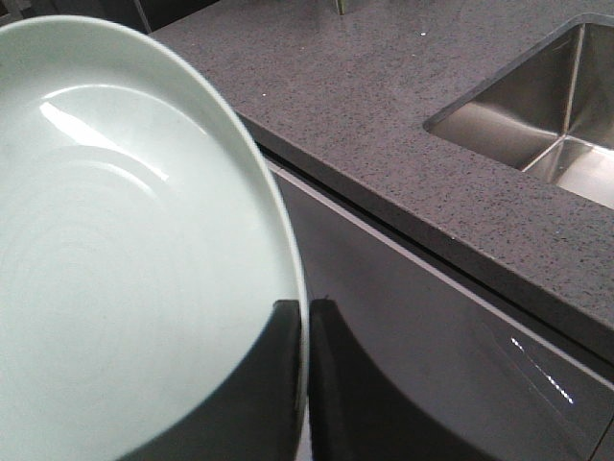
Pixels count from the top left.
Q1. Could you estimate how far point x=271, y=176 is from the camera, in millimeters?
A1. The camera is 129 mm from point x=271, y=176.

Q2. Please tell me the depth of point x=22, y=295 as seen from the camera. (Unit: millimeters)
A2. Its depth is about 156 mm.

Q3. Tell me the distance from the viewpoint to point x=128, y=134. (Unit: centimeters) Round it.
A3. It's roughly 16 cm from the lens.

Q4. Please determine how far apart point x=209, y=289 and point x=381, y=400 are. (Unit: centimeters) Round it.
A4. About 8 cm apart.

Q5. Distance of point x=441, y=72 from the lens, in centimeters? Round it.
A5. Its depth is about 64 cm.

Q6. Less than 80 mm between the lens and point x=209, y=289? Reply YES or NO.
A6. NO

